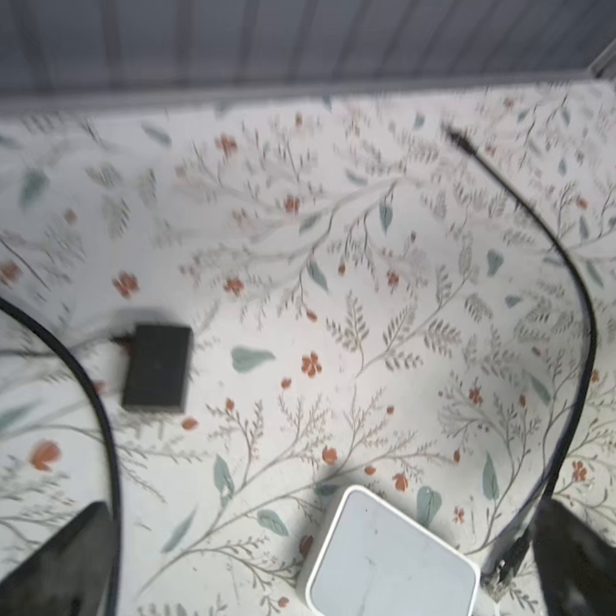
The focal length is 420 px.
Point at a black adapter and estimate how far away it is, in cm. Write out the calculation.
Pixel: (161, 344)
Edge pixels: (128, 366), (189, 371)
Apparent span = √((189 − 128)² + (371 − 366)²) = 61 px
Physical span ≈ 3.6 cm
Depth = focal length × physical span ÷ apparent span = 420 × 3.6 ÷ 61 = 24.8 cm
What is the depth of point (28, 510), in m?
0.233
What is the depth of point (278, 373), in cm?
30.7
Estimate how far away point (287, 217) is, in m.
0.362
